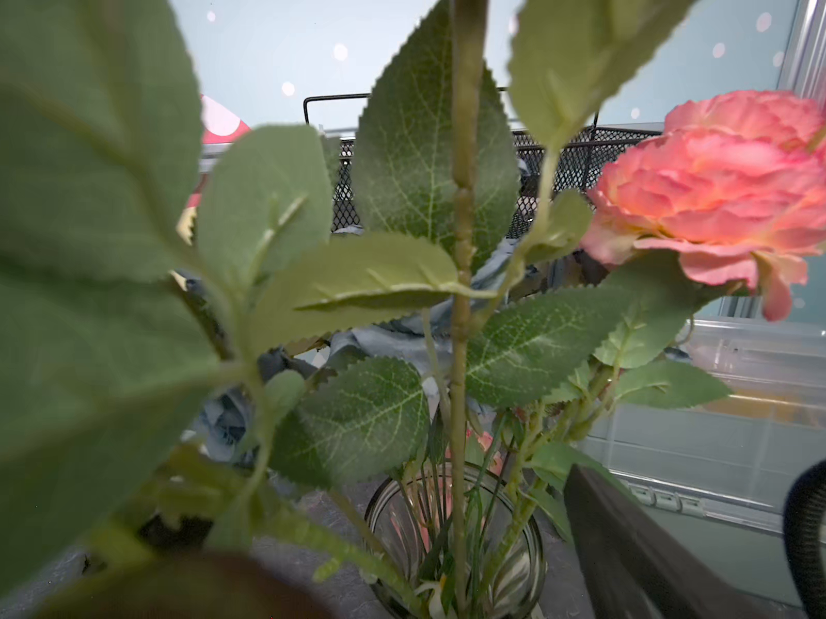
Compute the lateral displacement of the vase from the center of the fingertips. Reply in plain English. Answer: Should be 0.1 cm left.
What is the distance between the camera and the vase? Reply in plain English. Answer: 7.9 cm.
